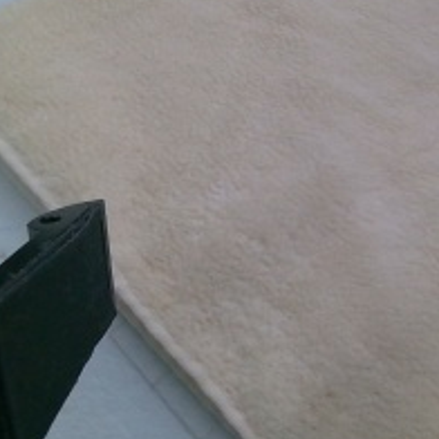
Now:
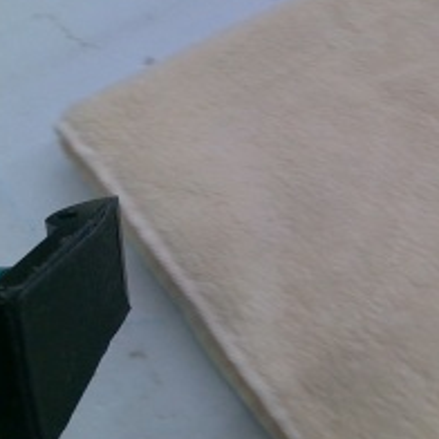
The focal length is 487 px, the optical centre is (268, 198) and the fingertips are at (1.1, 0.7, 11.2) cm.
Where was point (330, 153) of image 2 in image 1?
[185, 66]
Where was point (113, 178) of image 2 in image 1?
out of view
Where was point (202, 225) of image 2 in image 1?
[54, 132]
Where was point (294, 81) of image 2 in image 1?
[153, 7]
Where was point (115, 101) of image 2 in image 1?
out of view
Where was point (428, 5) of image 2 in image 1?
out of view
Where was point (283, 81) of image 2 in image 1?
[142, 8]
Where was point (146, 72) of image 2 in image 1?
[2, 6]
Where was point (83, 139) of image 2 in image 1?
out of view
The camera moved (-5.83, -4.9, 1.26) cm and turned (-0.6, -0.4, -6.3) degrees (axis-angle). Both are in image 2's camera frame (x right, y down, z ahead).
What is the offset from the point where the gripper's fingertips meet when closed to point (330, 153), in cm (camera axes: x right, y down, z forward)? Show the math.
In image 1: (185, 66)
Lens distortion: small
With the camera's turn undone = (185, 66) rotated by (0.6, 0.4, 6.3) degrees = (204, 53)
Disparity in x = 204 - 330 = -126 px
Pixels from centre = 204 - 268 = -64 px
Depth = (focal length * move right - pixels from centre * move ahead) / disparity = (487 * (-5.83) - (-64) * 1.26) / (-126) = (-2839.21 - (-80.64)) / (-126) = -2758.57 / (-126) = 21.9 cm
Right of the camera = (x - centre x) * depth / focal length = (330 - 268) * 21.9 / 487 = 2.8 cm
Down from the camera = (y - centre y) * depth / focal length = (153 - 198) * 21.9 / 487 = -2.0 cm
From the fingertips = (right, down, depth) - fingertips = (2.8, -2.0, 21.9) - (1.1, 0.7, 11.2) = (1.7, -2.7, 10.7) cm
Between the fingers? no
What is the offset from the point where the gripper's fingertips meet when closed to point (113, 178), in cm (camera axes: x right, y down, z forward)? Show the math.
In image 1: out of view, so can't triangulate
Depth: about 18.8 cm
Right of the camera = (x - centre x) * depth / focal length = (113 - 268) * 18.8 / 487 = -6.0 cm
Down from the camera = (y - centre y) * depth / focal length = (178 - 198) * 18.8 / 487 = -0.8 cm
From the fingertips = (right, down, depth) - fingertips = (-6.0, -0.8, 18.8) - (1.1, 0.7, 11.2) = (-7.1, -1.5, 7.6) cm
Between the fingers? no
